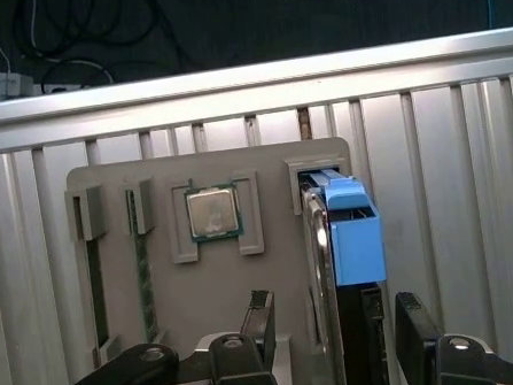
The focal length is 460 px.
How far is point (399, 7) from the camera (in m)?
1.184
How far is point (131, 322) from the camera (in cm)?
33.0
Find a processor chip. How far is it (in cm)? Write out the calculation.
Position in the image: (212, 206)
Edges: (209, 187), (217, 238)
Size in the image = √((217 - 209)² + (238 - 187)²) = 52 px
Actual size ≈ 3.7 cm
Depth = focal length × actual size / size in the image = 460 × 3.7 / 52 = 32.7 cm
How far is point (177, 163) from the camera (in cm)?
33.2
